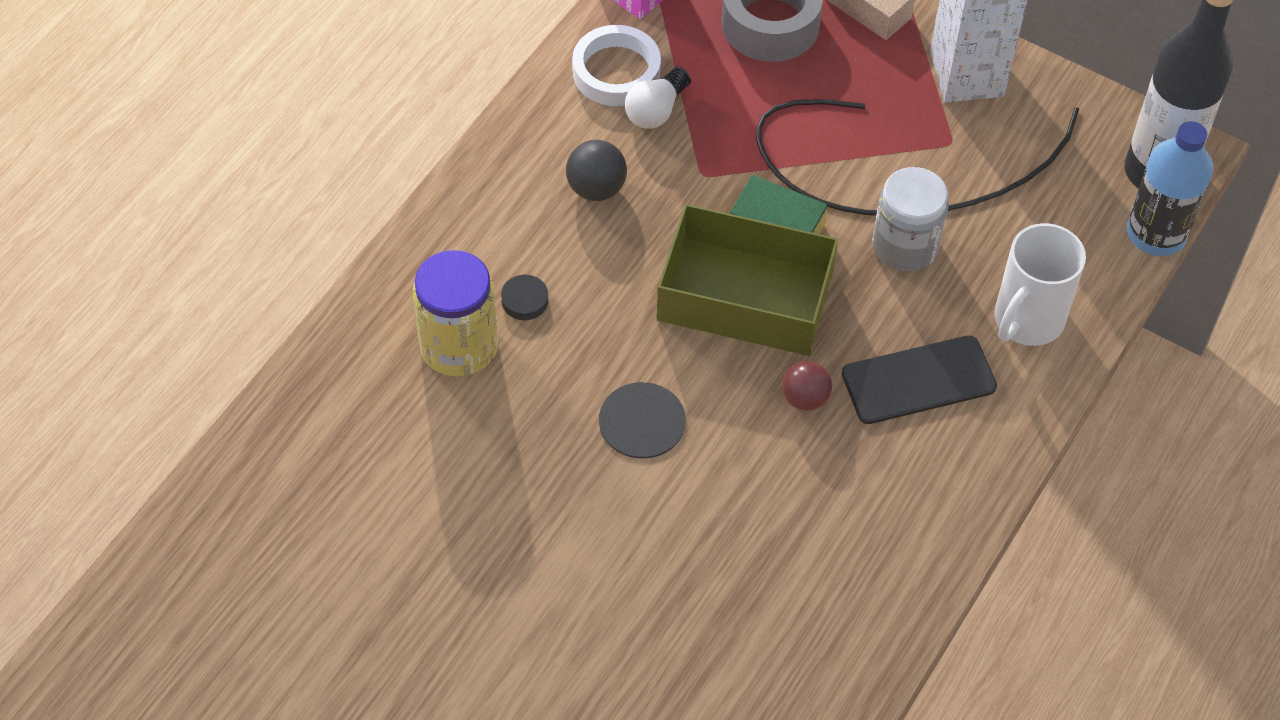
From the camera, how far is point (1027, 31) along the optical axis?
117.37 inches

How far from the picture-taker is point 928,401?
2.276m

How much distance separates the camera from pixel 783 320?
227.1 centimetres

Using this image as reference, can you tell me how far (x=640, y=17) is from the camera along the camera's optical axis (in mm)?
2556

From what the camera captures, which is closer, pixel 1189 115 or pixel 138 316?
pixel 1189 115

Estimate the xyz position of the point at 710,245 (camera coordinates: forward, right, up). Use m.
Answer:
(2.385, 0.076, 0.124)

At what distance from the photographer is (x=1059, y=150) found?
245.8 cm

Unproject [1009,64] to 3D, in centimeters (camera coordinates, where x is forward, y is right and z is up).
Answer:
(245.7, 41.2, 32.9)

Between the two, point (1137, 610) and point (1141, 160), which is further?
point (1137, 610)

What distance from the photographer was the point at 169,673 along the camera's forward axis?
6.918ft

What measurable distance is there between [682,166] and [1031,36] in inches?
29.78

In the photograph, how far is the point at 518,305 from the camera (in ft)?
7.632

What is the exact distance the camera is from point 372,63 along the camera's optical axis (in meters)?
3.576

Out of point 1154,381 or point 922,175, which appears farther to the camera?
point 1154,381

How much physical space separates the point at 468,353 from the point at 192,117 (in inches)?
55.81

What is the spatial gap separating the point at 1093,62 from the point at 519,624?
1.271 meters

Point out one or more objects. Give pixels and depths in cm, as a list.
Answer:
- bin [746, 279]: 236.1 cm

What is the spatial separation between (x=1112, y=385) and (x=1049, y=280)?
3.174 feet
